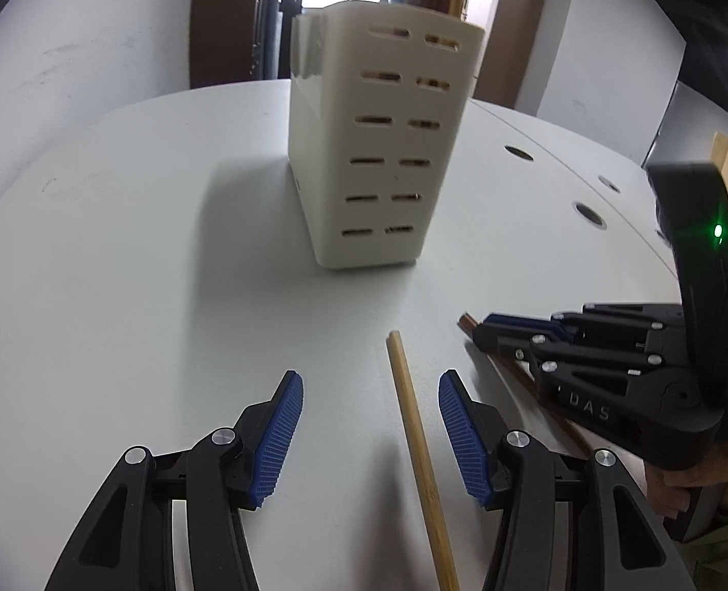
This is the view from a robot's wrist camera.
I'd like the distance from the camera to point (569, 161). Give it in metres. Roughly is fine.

0.52 m.

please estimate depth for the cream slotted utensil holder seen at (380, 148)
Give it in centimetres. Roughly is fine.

14 cm.

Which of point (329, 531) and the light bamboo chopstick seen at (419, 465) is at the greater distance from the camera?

The light bamboo chopstick seen at (419, 465).

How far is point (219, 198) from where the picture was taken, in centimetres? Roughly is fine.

24 cm.

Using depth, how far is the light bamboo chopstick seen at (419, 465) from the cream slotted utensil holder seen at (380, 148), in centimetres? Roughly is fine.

15 cm.

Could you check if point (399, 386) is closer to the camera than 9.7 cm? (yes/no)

No.

